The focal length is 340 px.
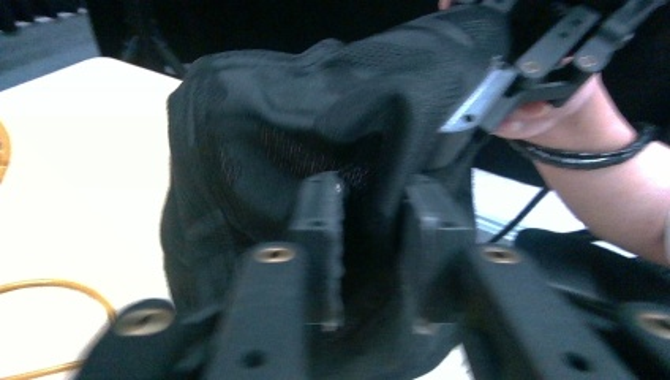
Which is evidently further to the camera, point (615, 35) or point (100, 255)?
point (100, 255)

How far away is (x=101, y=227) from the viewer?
13.41 inches

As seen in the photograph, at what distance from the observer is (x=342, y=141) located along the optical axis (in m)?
0.117

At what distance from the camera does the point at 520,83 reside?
0.168 meters

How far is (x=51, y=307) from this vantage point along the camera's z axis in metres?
0.276

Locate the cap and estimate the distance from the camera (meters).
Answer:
[316, 143], 0.120 meters

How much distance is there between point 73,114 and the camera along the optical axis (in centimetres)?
46.6

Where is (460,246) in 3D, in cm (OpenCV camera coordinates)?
(2.8, 1.3, 7.7)

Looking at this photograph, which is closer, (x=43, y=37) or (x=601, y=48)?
(x=601, y=48)

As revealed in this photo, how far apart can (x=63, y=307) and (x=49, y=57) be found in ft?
6.963

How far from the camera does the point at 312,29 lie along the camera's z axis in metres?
1.139

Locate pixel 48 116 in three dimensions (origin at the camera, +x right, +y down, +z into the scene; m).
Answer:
(-0.385, -0.099, 0.456)

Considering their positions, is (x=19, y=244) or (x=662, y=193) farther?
(x=19, y=244)

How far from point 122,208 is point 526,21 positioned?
0.390 m

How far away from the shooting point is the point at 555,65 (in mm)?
173

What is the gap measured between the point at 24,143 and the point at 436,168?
0.503 metres

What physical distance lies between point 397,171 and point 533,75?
113mm

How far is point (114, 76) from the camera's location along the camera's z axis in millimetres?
554
